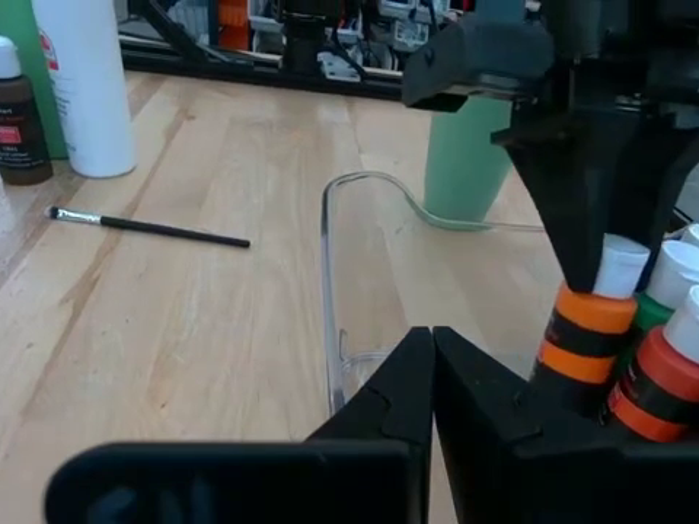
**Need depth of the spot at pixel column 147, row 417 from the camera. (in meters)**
Approx. 0.23 m

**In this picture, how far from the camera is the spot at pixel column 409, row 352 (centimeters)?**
Approx. 9 cm

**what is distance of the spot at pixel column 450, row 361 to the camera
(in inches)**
Approx. 3 in

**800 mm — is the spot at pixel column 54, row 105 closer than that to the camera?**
Yes

